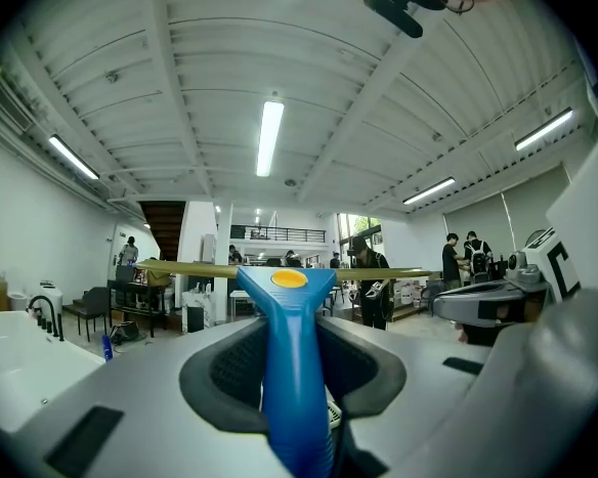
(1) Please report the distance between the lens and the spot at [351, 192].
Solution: That's 366.4 centimeters.
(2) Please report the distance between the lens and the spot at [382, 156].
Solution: That's 235.0 centimeters.
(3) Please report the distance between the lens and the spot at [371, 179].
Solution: That's 306.2 centimeters.
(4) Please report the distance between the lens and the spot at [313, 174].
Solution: That's 266.9 centimeters.
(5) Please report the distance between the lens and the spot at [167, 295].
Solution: That's 249.2 centimeters.
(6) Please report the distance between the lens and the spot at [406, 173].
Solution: That's 275.8 centimeters.
